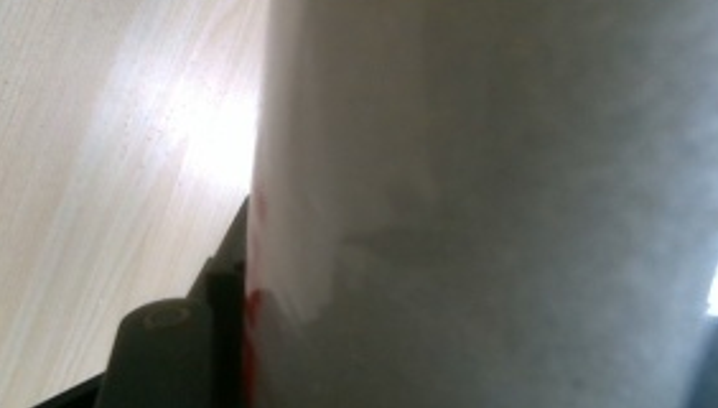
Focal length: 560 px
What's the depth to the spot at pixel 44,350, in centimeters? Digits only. 24
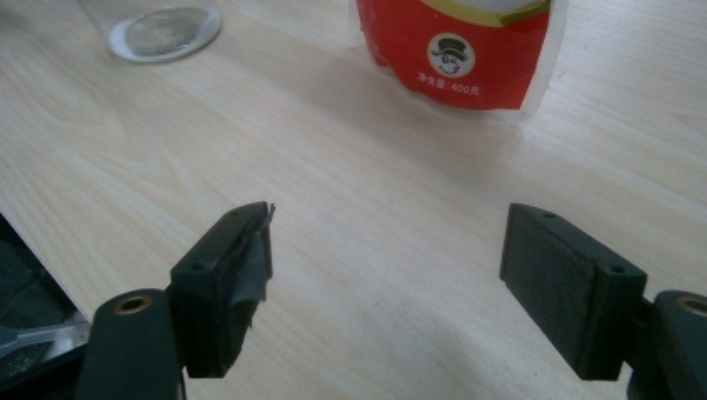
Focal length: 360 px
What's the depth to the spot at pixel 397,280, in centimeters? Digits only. 15
